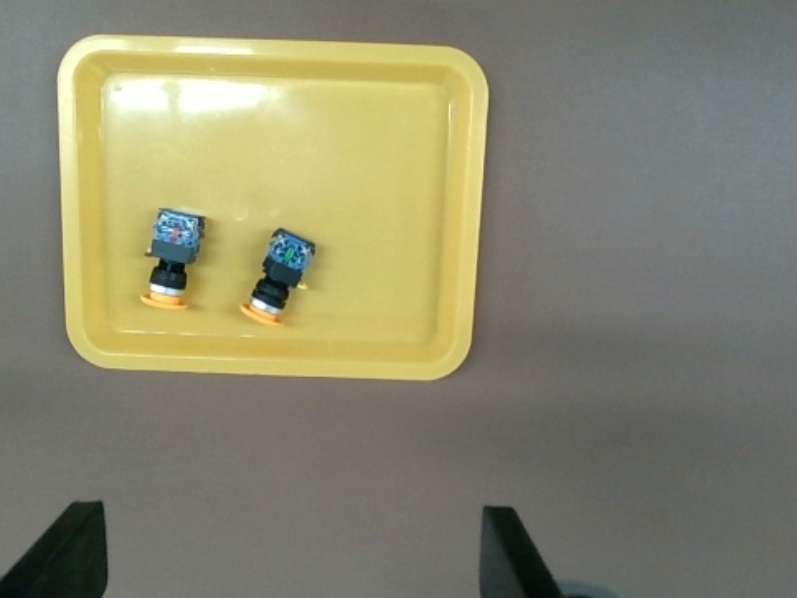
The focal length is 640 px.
Measured at the fingertips, my distance to the yellow tray seen at (347, 144) is 403 mm.
